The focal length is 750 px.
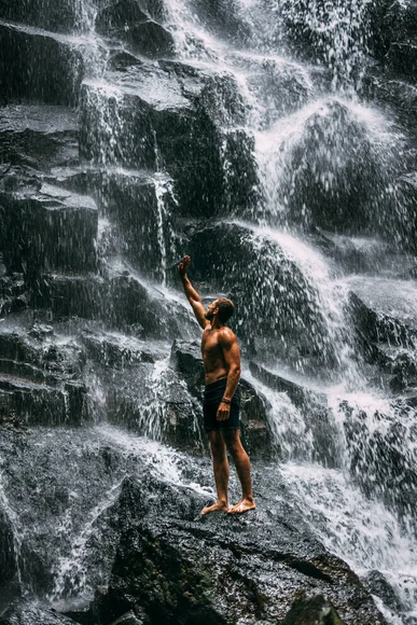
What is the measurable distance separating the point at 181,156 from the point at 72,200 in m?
3.20

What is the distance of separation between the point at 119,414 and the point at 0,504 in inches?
118

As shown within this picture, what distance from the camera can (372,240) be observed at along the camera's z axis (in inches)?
688

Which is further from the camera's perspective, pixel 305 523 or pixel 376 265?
pixel 376 265

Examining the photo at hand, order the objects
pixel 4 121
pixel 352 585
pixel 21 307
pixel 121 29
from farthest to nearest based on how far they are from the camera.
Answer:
pixel 121 29
pixel 4 121
pixel 21 307
pixel 352 585

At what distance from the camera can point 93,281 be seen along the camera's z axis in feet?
45.5

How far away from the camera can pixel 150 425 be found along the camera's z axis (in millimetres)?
11606

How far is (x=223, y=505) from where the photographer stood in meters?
8.15

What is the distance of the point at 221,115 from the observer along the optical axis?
680 inches

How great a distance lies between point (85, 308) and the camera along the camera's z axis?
44.9 ft

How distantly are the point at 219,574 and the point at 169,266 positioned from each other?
9.03 metres

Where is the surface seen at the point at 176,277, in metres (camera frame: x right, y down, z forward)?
(-0.67, -0.72, 15.38)

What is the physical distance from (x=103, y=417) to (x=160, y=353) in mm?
1741

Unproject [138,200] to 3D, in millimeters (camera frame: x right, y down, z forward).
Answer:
(-1466, -2334, 15617)

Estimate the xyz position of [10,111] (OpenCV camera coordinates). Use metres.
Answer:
(-4.45, -4.51, 16.74)

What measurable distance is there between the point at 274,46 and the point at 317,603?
18.9 m

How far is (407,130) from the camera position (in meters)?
19.0

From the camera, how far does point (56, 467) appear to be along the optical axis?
1016 centimetres

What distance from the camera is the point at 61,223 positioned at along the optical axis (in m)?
14.0

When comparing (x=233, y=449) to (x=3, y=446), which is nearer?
(x=233, y=449)

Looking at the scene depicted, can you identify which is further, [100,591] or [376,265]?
[376,265]

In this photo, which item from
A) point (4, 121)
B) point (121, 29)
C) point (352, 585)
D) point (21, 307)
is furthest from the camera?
point (121, 29)

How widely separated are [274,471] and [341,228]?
7826 millimetres
